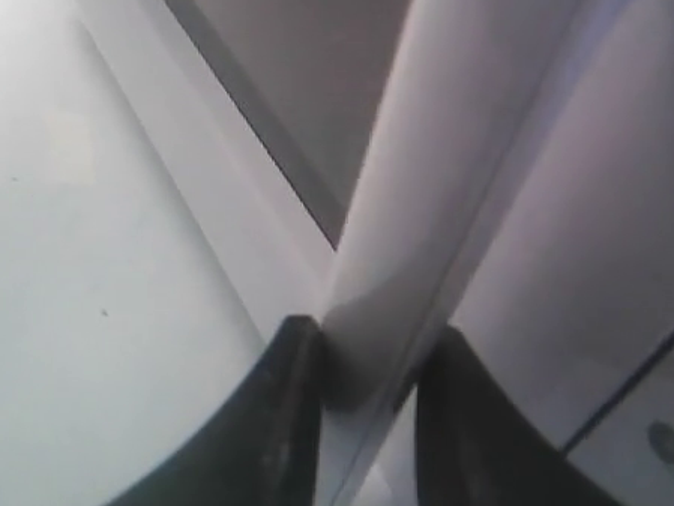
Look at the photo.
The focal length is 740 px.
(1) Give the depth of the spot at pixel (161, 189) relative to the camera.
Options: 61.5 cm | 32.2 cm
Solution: 32.2 cm
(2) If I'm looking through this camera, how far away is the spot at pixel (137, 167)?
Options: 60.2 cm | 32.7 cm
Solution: 32.7 cm
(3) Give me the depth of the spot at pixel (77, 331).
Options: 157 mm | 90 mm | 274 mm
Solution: 274 mm
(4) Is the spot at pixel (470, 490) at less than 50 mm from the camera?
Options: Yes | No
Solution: No
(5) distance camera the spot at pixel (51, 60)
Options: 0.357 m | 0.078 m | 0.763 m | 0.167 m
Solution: 0.357 m
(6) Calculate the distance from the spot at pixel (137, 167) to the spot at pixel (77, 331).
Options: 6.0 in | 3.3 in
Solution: 3.3 in
